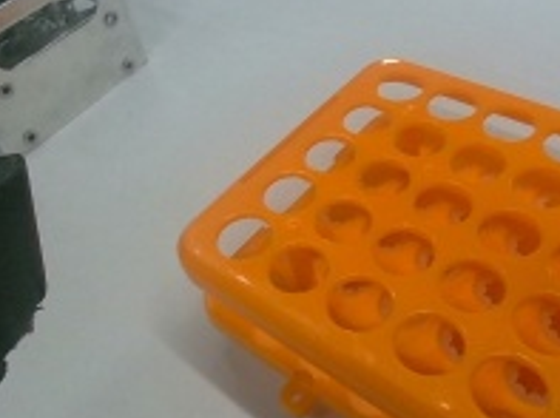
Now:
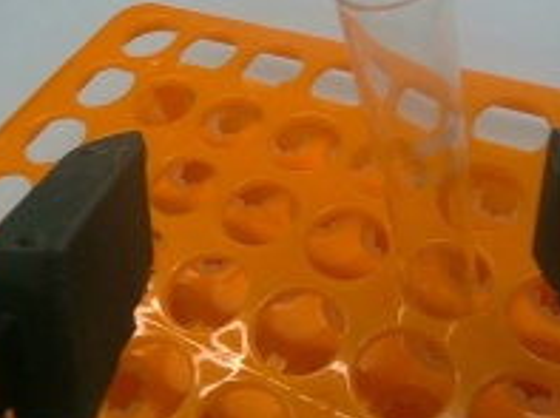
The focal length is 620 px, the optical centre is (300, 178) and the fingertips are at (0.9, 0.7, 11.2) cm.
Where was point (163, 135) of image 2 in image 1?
[421, 164]
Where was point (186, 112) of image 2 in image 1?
[439, 150]
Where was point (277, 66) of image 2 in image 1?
[511, 125]
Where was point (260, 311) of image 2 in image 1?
[516, 307]
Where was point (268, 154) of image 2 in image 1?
[513, 192]
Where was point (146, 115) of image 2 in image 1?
[403, 146]
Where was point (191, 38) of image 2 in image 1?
[435, 92]
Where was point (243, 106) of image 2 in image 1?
[486, 152]
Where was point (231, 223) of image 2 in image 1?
[484, 239]
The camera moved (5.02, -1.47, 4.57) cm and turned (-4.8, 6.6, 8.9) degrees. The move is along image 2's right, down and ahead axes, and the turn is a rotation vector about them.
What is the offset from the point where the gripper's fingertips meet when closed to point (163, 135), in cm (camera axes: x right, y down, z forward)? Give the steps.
Match in image 1: (421, 164)
Lens distortion: small
Corrected for the turn = (421, 164) rotated by (4.8, -6.6, -8.9) degrees = (341, 100)
Parallax in x = 341 - 163 = 178 px
Pixels from centre = 341 - 300 = 41 px
Depth = (focal length · move right - pixels from centre · move ahead) / parallax = (620 · 5.02 - 41 · 4.57) / 178 = (3112.4 - 187.37) / 178 = 2925.03 / 178 = 16.4 cm
Right of the camera = (x - centre x) · depth / focal length = (163 - 300) · 16.4 / 620 = -3.6 cm
Down from the camera = (y - centre y) · depth / focal length = (135 - 178) · 16.4 / 620 = -1.1 cm
Offset = (right, down, depth) - fingertips = (-3.6, -1.1, 16.4) - (0.9, 0.7, 11.2) = (-4.5, -1.8, 5.2) cm
Between the fingers? no
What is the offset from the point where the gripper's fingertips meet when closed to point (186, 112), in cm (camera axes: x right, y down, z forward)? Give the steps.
Match in image 1: (439, 150)
Lens distortion: small
Corrected for the turn = (439, 150) rotated by (4.8, -6.6, -8.9) degrees = (357, 83)
Parallax in x = 357 - 186 = 171 px
Pixels from centre = 357 - 300 = 57 px
Depth = (focal length · move right - pixels from centre · move ahead) / parallax = (620 · 5.02 - 57 · 4.57) / 171 = (3112.4 - 260.49) / 171 = 2851.91 / 171 = 16.7 cm
Right of the camera = (x - centre x) · depth / focal length = (186 - 300) · 16.7 / 620 = -3.1 cm
Down from the camera = (y - centre y) · depth / focal length = (112 - 178) · 16.7 / 620 = -1.8 cm
Offset = (right, down, depth) - fingertips = (-3.1, -1.8, 16.7) - (0.9, 0.7, 11.2) = (-4.0, -2.5, 5.5) cm
Between the fingers? no
